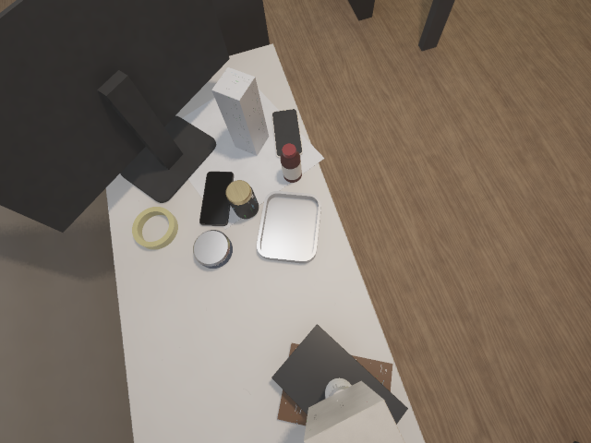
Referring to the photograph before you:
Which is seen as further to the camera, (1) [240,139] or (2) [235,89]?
(1) [240,139]

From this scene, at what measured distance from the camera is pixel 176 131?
0.89 metres

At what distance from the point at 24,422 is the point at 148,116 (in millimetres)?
661

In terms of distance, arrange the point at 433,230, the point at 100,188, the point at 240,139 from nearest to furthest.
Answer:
1. the point at 100,188
2. the point at 240,139
3. the point at 433,230

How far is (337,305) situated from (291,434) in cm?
26.0

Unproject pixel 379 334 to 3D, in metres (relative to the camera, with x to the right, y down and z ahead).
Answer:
(0.174, 0.236, 0.696)

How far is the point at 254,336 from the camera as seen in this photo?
2.329ft

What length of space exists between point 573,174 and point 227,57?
5.401 ft

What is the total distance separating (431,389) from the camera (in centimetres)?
129.0

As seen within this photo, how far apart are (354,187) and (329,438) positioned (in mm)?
1362

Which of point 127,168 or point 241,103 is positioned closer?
point 241,103

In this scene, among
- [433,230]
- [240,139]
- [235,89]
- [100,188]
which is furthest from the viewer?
[433,230]

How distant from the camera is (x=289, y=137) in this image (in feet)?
2.84

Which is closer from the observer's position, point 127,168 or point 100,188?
point 100,188

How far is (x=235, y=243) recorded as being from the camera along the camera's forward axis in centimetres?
78.5

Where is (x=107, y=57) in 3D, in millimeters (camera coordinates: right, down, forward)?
(-333, -290, 591)

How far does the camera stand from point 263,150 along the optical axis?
86.6 cm

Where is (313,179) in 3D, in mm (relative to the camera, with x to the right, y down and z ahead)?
(45, -104, 830)

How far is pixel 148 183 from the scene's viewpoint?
0.84m

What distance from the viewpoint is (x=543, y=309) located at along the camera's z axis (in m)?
1.36

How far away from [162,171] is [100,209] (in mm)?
508

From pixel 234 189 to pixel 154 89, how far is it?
27.2 centimetres

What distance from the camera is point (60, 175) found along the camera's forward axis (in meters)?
0.64
